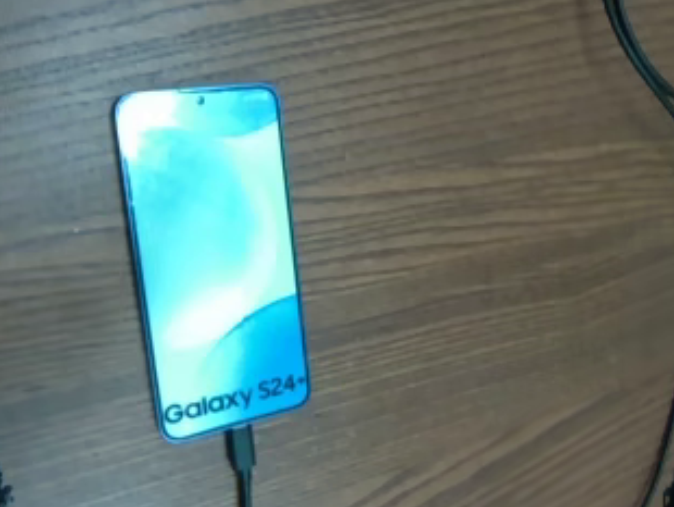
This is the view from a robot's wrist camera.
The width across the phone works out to 72 mm.
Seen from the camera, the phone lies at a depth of 316 mm.
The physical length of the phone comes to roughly 157 mm.
